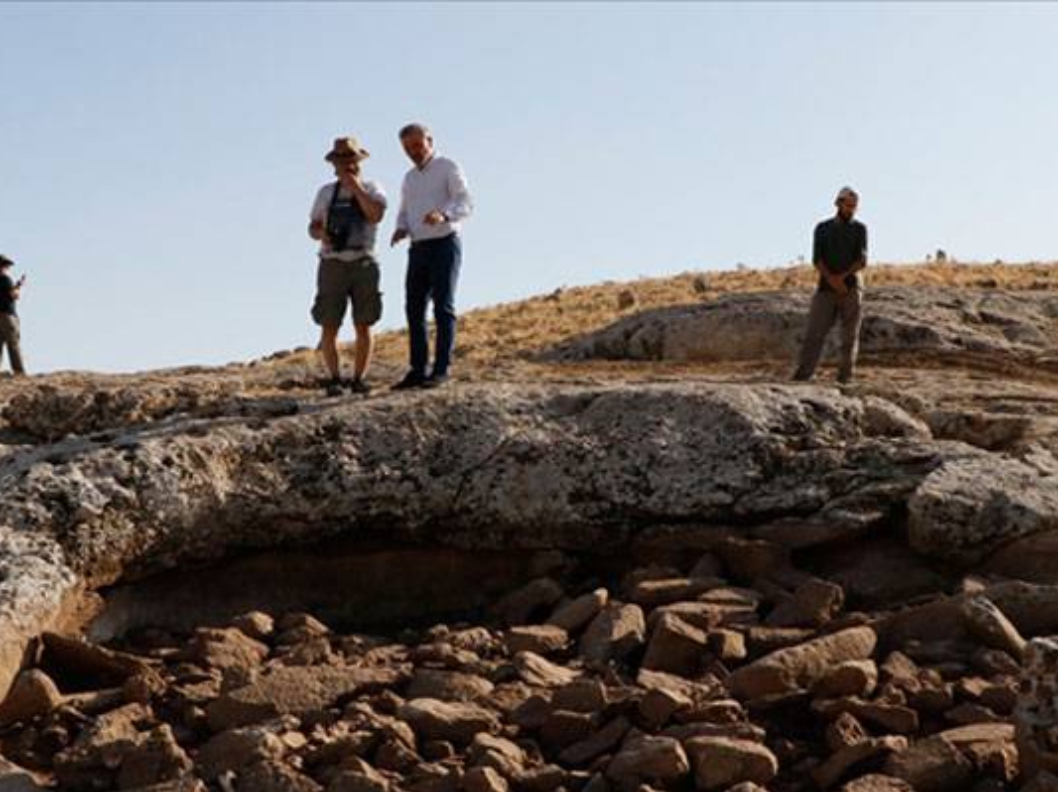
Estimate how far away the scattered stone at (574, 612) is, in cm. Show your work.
Edges: (559, 628), (602, 587)
Actual size ≈ 28.6 cm
Apparent size = √((602 - 559)² + (628 - 587)²) = 59 px
Focal length ≈ 1670 px
Distance = focal length · actual size / apparent size = 1670 · 28.6 / 59 = 809.5 cm
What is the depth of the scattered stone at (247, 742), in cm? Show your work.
Edges: (194, 758), (284, 735)
Actual size ≈ 35.9 cm
Apparent size = √((284 - 194)² + (758 - 735)²) = 93 px
Distance = focal length · actual size / apparent size = 1670 · 35.9 / 93 = 644.7 cm
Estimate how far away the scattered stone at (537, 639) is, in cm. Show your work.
Edges: (504, 639), (570, 639)
Actual size ≈ 30.5 cm
Apparent size = 570 - 504 = 66 px
Distance = focal length · actual size / apparent size = 1670 · 30.5 / 66 = 771.7 cm
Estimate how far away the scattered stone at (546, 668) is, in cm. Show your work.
Edges: (515, 655), (573, 680)
Actual size ≈ 27.8 cm
Apparent size = √((573 - 515)² + (680 - 655)²) = 63 px
Distance = focal length · actual size / apparent size = 1670 · 27.8 / 63 = 736.9 cm
